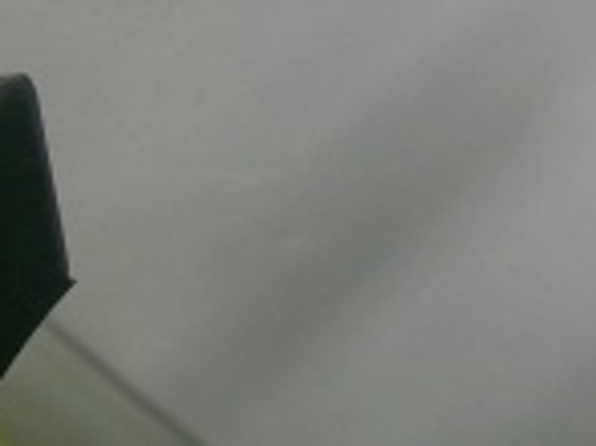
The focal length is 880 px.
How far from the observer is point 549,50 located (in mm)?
168

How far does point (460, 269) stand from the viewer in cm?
17.8

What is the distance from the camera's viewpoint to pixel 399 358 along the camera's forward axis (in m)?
0.183

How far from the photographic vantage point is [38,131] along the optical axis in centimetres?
9.2

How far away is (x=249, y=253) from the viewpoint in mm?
182

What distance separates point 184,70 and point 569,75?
0.076 metres

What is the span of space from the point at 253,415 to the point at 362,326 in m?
0.029

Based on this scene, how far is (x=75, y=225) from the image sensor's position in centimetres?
18.4

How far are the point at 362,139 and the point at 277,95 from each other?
0.019 meters

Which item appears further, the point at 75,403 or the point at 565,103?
the point at 75,403

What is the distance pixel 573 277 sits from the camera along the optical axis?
17.6 cm

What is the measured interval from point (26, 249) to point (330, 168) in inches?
3.66

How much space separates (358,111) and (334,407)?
0.202ft

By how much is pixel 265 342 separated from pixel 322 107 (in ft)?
0.162

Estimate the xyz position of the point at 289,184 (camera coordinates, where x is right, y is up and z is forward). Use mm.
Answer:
(-1, 8, 178)

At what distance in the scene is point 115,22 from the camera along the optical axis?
17.5cm

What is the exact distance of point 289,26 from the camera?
17.2cm

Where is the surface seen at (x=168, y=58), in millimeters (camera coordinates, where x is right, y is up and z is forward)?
(-24, 32, 175)

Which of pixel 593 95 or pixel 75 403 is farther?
pixel 75 403

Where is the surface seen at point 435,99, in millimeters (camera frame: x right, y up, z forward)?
(28, 25, 172)
